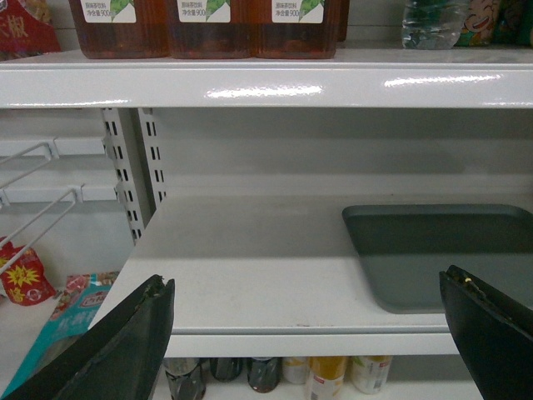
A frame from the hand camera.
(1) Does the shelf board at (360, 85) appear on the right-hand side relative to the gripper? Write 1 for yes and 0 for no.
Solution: 1
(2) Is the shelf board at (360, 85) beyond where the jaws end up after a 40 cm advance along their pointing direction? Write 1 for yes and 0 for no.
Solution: 0
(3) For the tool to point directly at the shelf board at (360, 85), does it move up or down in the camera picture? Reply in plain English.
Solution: I'd say up.
